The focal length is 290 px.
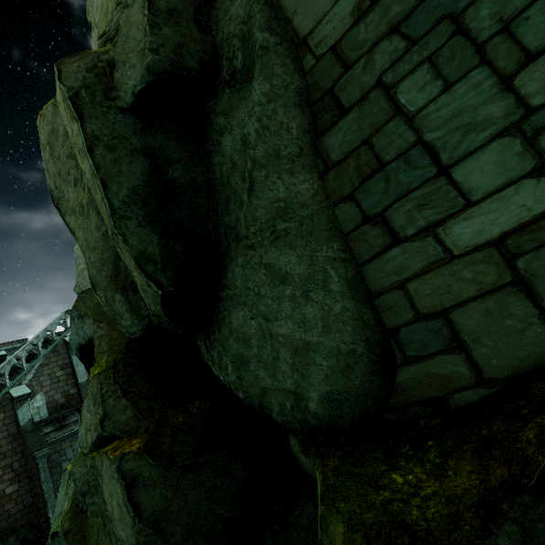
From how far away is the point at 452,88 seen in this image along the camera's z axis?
3.04 m

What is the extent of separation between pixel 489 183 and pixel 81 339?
894 cm

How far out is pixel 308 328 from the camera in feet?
12.9

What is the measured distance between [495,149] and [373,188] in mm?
1230

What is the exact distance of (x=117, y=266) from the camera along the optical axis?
17.2 ft

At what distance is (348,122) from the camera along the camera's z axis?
3.71 meters

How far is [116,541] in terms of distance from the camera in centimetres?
513

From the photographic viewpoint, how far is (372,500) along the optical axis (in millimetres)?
2597

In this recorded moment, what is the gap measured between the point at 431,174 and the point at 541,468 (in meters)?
2.73

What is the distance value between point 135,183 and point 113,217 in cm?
61

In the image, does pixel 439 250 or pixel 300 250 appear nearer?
pixel 439 250

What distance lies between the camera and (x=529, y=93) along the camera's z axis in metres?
2.69

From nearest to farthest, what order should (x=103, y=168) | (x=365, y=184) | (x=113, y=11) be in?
(x=365, y=184) < (x=103, y=168) < (x=113, y=11)

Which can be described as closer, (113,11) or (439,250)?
(439,250)

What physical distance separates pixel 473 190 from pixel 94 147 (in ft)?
16.9

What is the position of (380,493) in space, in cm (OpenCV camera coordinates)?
(97, 196, 264)

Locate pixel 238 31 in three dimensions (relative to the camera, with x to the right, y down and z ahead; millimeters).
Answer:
(-527, -3747, 4501)

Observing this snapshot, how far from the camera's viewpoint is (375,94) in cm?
349

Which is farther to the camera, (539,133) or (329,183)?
(329,183)

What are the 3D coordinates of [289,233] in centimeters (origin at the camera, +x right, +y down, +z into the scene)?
(24, -55, 410)

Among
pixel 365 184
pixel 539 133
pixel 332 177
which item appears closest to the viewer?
pixel 539 133

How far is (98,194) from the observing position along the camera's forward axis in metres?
4.52

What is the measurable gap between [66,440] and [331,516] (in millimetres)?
20155
